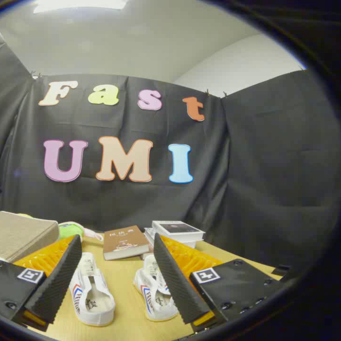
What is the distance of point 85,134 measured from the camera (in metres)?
0.90

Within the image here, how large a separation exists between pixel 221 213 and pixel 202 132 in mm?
763

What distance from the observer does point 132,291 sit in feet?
0.92

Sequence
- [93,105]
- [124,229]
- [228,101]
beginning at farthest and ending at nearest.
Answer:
[228,101] → [93,105] → [124,229]

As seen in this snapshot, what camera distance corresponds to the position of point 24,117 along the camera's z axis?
2.249 ft

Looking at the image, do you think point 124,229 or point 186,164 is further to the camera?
point 186,164

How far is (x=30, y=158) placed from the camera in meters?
0.70

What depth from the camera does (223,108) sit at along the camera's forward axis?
1.41 metres

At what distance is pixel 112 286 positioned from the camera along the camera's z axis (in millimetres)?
288

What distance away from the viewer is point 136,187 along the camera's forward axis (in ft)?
3.27

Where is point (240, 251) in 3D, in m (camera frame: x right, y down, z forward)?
(0.582, 0.645, 0.918)

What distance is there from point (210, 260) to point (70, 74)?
1577mm

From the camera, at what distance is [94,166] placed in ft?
2.95

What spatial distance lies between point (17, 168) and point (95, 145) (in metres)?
0.59

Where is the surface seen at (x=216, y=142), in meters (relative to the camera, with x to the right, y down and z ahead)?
(0.399, -0.260, 1.251)

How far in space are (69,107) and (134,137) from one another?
1.861 feet

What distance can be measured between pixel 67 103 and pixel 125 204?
0.96m

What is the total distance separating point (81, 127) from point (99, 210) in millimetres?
661

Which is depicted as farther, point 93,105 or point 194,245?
point 93,105

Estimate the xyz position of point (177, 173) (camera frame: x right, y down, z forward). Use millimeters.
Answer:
(51, 28, 1109)

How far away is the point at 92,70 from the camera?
122.2 centimetres

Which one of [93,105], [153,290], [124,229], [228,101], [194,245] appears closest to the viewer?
[153,290]

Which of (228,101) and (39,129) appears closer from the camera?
(39,129)
